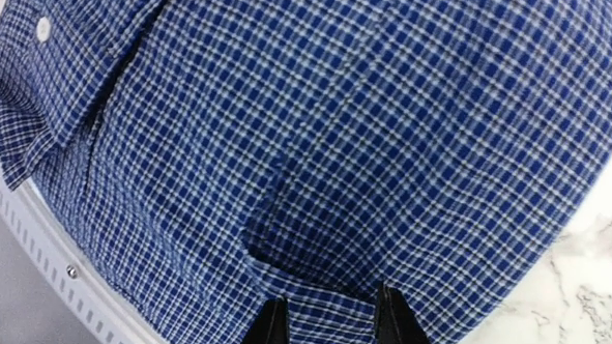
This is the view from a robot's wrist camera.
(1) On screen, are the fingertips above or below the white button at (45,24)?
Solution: In the photo, the fingertips are below the white button at (45,24).
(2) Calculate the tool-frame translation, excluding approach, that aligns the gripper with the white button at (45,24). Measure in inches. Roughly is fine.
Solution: Go 6 inches left and 3 inches up.
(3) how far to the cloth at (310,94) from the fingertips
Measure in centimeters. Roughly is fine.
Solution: Around 8 centimeters to the cloth at (310,94).
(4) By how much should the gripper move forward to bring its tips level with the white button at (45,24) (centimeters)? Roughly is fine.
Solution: 9 centimeters or so.
